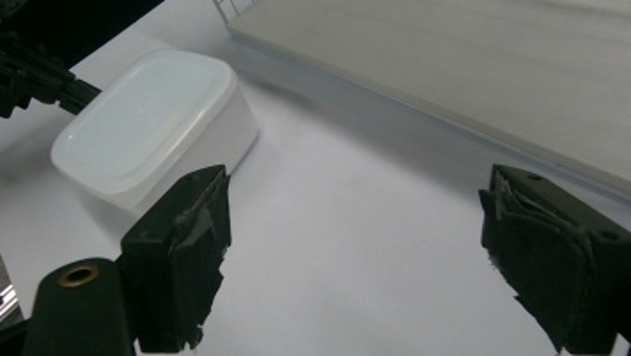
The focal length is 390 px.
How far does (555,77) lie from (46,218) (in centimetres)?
41.1

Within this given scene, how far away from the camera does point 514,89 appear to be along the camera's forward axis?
0.818 ft

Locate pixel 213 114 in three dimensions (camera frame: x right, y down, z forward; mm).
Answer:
(-68, -43, 260)

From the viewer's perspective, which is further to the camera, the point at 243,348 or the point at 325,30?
the point at 325,30

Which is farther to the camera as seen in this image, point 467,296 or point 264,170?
point 264,170

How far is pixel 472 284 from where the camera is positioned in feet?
0.673

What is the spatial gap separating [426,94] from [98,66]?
40.2 centimetres

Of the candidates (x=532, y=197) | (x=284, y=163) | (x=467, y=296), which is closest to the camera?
(x=532, y=197)

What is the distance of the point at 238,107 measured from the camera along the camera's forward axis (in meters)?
0.281

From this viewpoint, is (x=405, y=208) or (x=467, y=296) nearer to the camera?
(x=467, y=296)

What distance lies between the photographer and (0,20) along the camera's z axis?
0.298 meters

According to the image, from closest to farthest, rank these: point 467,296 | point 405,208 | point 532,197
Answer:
point 532,197
point 467,296
point 405,208

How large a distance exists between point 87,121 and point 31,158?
0.539 feet

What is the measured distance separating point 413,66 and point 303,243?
15.6cm

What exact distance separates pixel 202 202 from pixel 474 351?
0.546 feet

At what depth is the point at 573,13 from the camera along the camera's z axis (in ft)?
0.887

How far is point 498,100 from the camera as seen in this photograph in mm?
248

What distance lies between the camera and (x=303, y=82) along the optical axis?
338 millimetres

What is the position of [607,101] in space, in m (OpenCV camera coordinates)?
(0.175, -0.046, 0.224)

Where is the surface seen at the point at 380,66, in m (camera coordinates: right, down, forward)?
(0.051, -0.088, 0.300)

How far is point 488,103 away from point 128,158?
23.8 cm

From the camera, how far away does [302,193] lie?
0.891ft

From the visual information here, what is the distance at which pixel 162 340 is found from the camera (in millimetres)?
71
